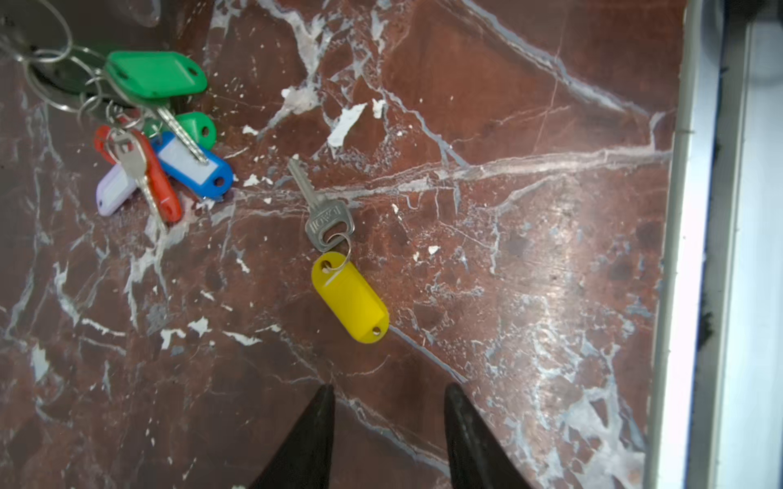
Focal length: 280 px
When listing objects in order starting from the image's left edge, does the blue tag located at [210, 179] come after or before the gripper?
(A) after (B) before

B

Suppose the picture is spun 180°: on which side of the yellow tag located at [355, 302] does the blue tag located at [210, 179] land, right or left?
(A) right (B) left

A

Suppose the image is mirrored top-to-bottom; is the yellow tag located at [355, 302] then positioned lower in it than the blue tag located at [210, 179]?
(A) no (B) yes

A

